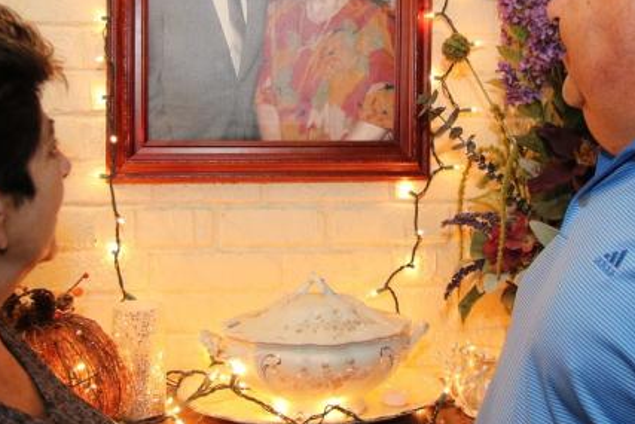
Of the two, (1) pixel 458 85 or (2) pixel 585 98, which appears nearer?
(2) pixel 585 98

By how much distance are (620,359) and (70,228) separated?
4.04ft

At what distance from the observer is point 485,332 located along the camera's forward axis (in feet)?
6.91

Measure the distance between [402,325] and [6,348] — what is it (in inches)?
28.3

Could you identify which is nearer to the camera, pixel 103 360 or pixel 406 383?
pixel 103 360

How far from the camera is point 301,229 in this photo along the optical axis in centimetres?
199

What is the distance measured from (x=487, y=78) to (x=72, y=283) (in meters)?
0.98

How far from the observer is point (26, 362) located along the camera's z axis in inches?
51.7

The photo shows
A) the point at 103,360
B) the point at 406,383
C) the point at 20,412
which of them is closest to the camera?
the point at 20,412

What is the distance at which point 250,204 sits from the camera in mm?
1964

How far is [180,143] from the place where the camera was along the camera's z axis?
1885mm

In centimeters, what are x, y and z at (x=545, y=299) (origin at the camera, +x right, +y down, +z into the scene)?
(26, 10, 109)

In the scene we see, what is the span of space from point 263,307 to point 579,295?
3.34 ft

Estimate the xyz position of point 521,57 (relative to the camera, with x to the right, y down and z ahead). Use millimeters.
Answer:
(416, -317, 1907)

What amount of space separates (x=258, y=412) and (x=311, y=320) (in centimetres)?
20

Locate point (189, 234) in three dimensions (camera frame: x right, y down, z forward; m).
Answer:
(-0.27, 0.05, 1.94)

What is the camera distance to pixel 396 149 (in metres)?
1.99

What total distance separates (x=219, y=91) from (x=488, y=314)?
0.78 meters

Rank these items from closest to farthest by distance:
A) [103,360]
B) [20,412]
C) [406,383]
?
[20,412], [103,360], [406,383]

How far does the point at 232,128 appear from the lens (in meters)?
1.91

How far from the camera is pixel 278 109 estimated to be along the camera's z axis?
1.93 meters

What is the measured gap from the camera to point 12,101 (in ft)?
3.61
